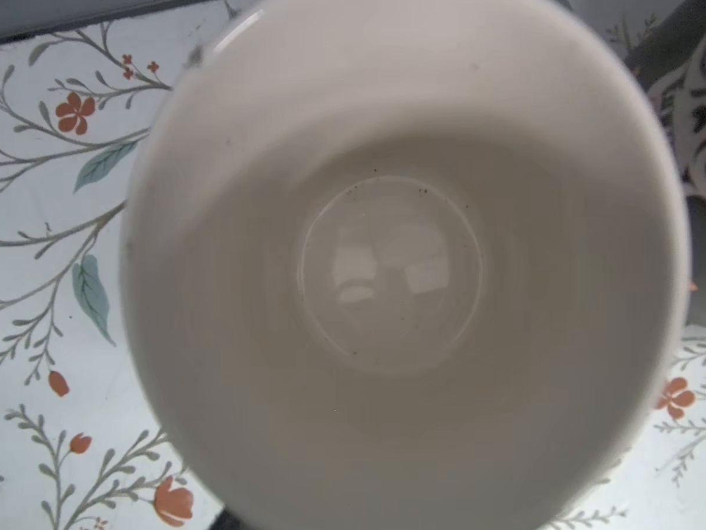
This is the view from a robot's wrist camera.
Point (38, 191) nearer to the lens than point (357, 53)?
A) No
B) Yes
A) No
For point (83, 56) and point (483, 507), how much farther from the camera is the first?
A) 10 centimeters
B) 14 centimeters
A) 10 centimeters
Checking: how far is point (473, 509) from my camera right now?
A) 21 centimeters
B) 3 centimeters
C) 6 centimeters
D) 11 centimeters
C) 6 centimeters
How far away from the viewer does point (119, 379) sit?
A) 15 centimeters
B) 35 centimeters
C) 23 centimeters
A) 15 centimeters
